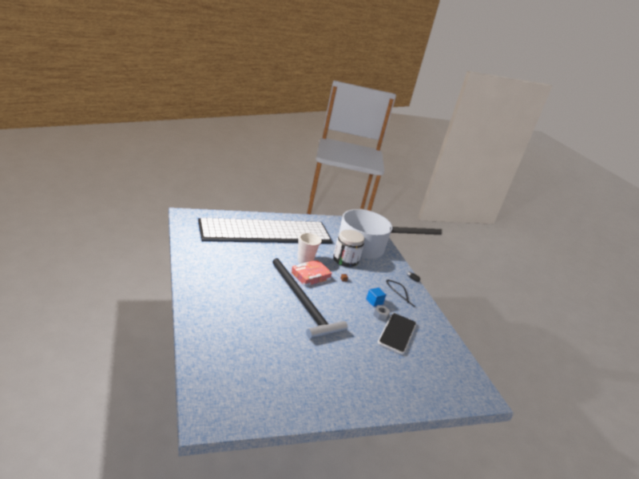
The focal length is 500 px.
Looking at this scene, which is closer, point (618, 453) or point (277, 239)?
point (277, 239)

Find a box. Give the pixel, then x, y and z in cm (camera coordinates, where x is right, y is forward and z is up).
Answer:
[311, 273], at (-2.5, 148.6, -10.0)

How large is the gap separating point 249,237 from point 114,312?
1.016m

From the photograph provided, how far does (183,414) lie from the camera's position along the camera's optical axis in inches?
39.74

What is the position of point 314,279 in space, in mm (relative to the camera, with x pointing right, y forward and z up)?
(-15, 1477, -118)

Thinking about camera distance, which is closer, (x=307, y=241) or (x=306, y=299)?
(x=306, y=299)

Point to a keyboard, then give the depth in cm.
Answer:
(259, 231), 165.3 cm

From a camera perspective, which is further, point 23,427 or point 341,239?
point 23,427

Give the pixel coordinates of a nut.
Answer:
(381,313)

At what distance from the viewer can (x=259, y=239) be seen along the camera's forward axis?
1617 mm

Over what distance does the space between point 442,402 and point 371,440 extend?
2.850 feet

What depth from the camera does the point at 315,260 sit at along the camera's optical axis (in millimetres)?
1551

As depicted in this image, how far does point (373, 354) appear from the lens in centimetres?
127.6

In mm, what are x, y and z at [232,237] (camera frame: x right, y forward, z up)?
(-276, 1592, 6)

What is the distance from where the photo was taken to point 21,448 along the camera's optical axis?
5.397ft

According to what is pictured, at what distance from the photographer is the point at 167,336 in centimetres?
220.6

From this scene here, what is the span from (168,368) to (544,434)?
1607 mm

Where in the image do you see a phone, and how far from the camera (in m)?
(397,333), 1.354 m

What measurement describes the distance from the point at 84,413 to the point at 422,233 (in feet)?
4.427

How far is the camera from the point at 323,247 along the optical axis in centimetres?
167.6

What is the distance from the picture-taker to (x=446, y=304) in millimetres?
2852
